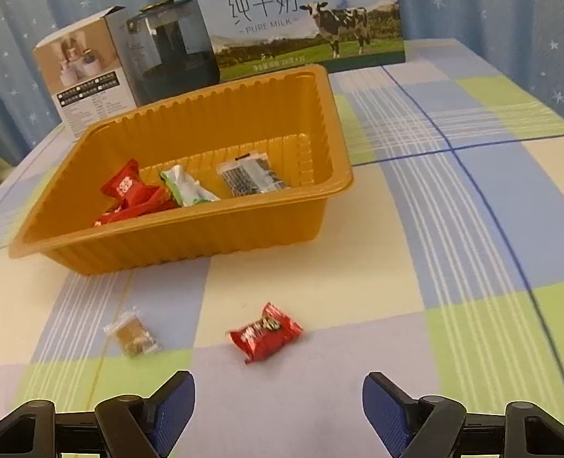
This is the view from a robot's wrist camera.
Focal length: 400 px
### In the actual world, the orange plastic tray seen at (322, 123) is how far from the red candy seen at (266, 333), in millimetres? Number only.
171

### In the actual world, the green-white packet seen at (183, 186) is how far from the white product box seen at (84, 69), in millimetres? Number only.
373

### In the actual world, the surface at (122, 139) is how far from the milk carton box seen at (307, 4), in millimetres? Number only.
315

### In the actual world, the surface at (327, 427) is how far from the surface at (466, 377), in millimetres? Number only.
81

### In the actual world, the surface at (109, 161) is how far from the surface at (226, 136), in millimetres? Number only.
139

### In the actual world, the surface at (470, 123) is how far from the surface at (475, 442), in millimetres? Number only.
389

